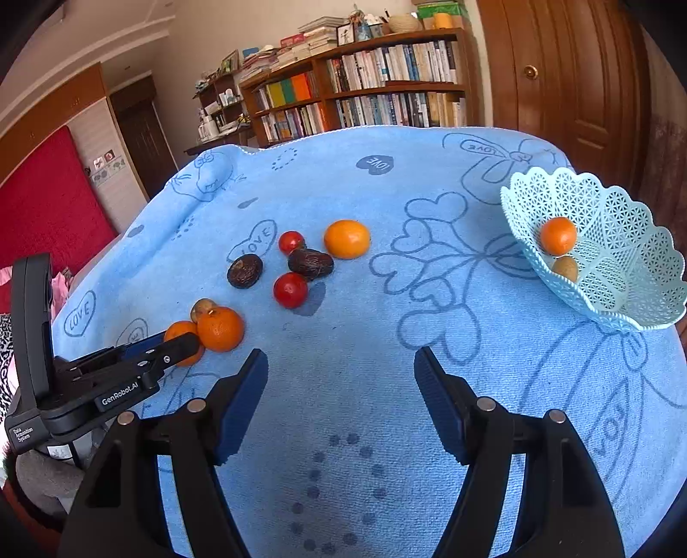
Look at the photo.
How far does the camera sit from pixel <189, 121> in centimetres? 275.5
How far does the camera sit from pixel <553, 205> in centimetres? 20.9
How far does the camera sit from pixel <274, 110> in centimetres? 154.3
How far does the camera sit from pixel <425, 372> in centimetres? 9.9
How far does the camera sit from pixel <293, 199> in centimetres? 35.2
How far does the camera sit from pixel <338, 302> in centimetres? 21.4
